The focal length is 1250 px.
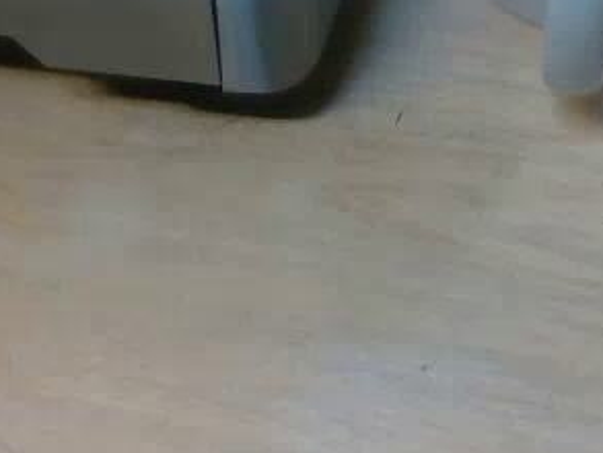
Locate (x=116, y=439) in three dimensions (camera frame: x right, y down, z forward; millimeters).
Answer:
(-47, 54, 317)

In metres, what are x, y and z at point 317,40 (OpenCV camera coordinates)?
(0.005, -0.052, 0.351)

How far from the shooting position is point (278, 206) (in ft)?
1.15

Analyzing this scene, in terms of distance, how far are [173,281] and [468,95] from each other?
100mm

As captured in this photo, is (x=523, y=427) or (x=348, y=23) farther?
(x=348, y=23)

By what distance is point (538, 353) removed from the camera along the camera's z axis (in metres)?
0.31

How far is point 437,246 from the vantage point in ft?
1.10

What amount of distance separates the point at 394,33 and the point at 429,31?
0.01m

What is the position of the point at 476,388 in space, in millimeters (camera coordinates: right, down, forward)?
(43, 40, 310)

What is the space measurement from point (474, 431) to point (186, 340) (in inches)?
3.11

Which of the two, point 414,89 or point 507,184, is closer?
point 507,184

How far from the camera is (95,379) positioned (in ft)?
1.07

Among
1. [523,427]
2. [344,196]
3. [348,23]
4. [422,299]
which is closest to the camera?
[523,427]

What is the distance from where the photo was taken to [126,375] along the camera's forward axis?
32.7cm

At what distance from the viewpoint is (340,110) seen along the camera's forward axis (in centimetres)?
36.7

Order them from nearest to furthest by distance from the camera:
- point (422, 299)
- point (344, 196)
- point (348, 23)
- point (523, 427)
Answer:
point (523, 427), point (422, 299), point (344, 196), point (348, 23)

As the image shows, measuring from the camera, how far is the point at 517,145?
350 millimetres

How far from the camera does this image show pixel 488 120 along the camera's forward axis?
1.169ft

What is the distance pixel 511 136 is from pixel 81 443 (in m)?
0.14

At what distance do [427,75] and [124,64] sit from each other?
8.8cm

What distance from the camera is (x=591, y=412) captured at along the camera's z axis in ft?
0.99

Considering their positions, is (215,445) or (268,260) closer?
(215,445)

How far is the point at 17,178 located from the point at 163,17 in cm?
6.8
